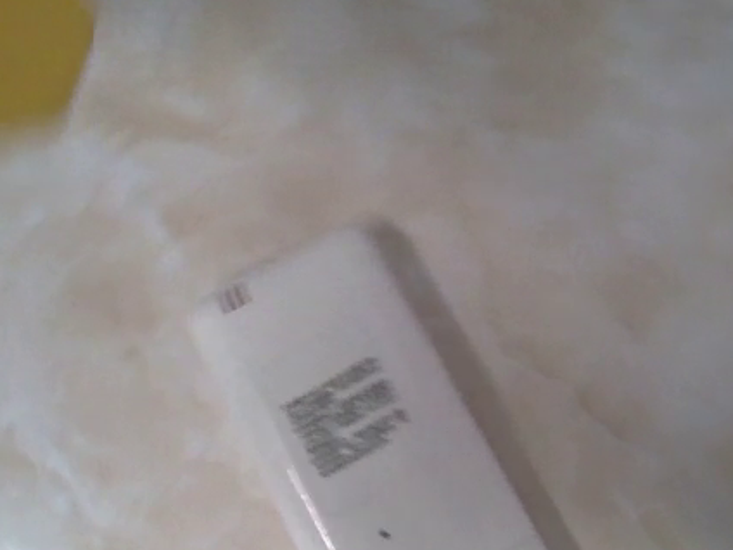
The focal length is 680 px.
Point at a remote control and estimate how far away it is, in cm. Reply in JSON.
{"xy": [391, 492], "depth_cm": 16.3}
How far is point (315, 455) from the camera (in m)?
0.165
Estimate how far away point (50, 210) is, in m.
0.199
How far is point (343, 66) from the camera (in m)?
0.203
